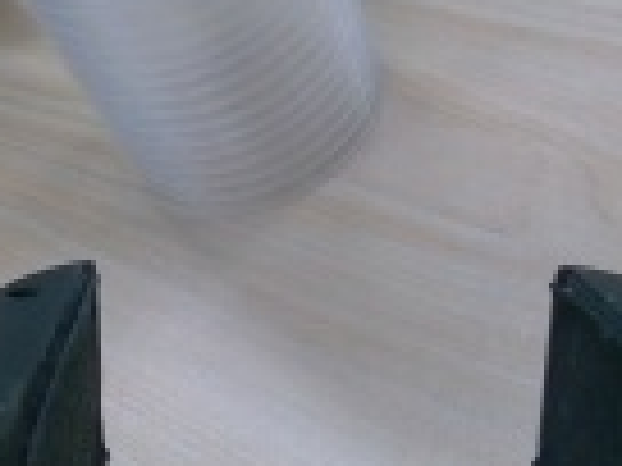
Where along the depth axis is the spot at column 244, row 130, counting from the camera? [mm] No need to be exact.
about 225 millimetres

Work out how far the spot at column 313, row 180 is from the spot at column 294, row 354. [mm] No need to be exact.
about 47 millimetres

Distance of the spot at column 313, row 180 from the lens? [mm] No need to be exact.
about 242 millimetres

